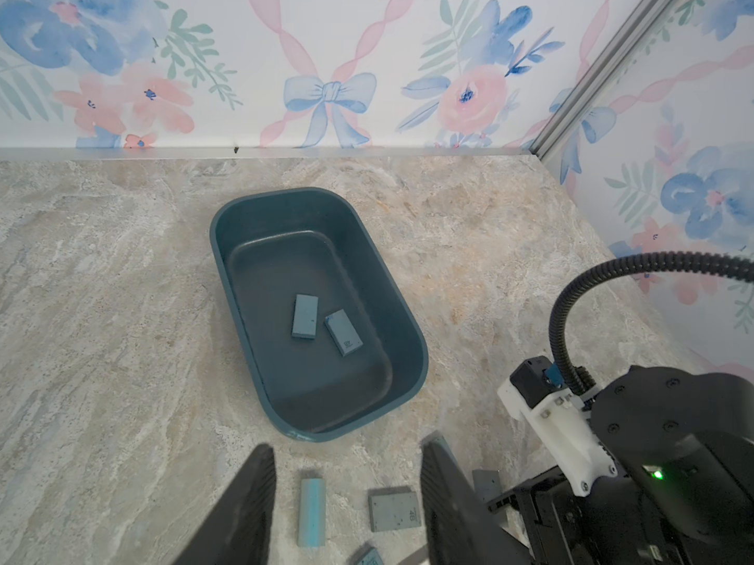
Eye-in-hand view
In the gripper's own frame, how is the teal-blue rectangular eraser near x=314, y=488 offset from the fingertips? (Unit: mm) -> Move 31 mm left, 207 mm down and 119 mm forward.
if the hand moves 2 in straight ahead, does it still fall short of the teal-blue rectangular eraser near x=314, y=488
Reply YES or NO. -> YES.
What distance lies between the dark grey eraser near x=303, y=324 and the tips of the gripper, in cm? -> roughly 28.1 cm
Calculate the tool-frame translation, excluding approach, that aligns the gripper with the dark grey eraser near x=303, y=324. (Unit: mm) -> To line the gripper up with the dark grey eraser near x=303, y=324 in its own frame, it should move 49 mm left and 139 mm down.
